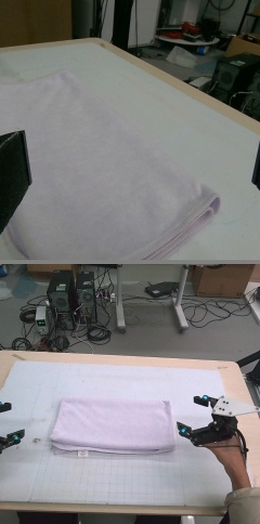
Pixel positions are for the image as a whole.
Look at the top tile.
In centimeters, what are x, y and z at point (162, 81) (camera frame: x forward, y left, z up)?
(51.7, -7.1, 10.5)

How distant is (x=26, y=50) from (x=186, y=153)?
503 mm

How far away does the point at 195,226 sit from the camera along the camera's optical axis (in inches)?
9.36

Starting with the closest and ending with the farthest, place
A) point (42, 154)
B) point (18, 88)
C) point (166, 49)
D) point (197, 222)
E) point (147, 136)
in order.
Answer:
point (197, 222) → point (42, 154) → point (147, 136) → point (18, 88) → point (166, 49)

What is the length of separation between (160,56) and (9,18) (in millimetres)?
1576

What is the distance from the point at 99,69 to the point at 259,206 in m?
0.41

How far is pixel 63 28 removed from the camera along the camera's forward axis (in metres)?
1.91

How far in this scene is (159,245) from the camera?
21.3 cm

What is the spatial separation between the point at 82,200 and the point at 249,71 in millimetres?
1717

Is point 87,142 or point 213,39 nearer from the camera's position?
point 87,142

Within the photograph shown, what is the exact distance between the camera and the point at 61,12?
1.83 meters

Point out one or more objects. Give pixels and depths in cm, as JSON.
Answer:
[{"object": "towel", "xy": [87, 162], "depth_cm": 28.4}]

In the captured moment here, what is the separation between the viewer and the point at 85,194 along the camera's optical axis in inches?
9.72

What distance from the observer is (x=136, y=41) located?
259.1cm

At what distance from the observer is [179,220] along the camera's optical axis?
23.7cm

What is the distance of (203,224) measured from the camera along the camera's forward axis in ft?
0.79

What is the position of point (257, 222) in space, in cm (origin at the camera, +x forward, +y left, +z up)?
(25.1, -13.1, -9.6)

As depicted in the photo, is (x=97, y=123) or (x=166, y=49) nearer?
(x=97, y=123)
